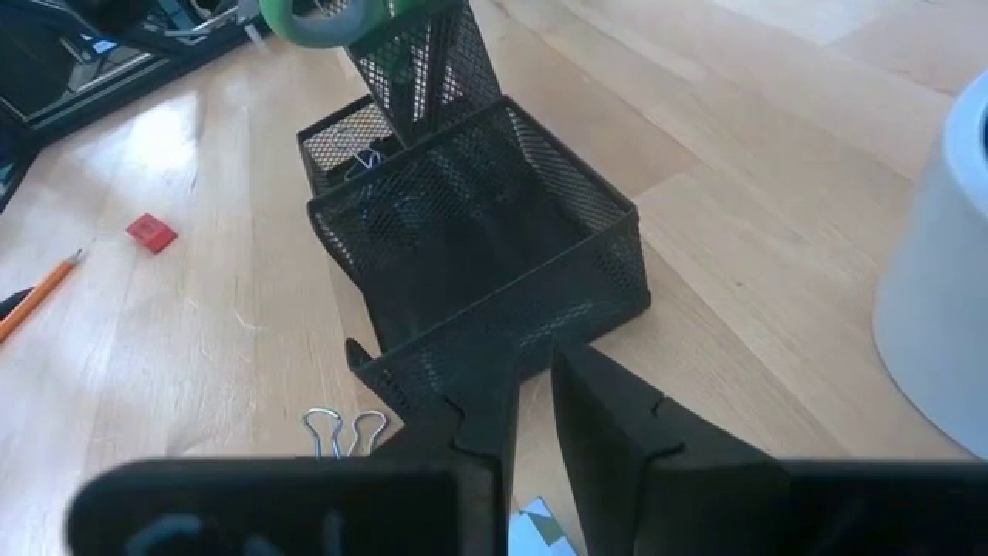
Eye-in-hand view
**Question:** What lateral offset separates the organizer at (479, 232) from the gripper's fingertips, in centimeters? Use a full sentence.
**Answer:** The side offset from the fingertips to the organizer at (479, 232) works out to 1.7 centimeters to the left.

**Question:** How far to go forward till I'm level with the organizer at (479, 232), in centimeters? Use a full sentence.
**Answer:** Along where the gripper points, the separation between its tips and the organizer at (479, 232) is 15.0 centimeters.

